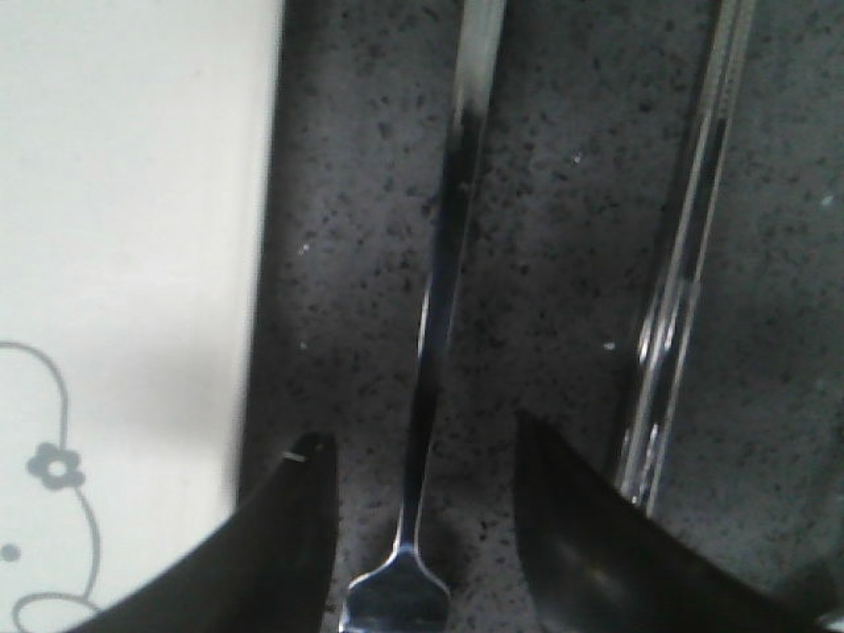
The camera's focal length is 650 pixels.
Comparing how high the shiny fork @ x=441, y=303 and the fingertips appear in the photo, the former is higher.
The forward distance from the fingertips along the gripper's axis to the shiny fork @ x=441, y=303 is 3.8 cm.
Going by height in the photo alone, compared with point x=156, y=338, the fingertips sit lower.
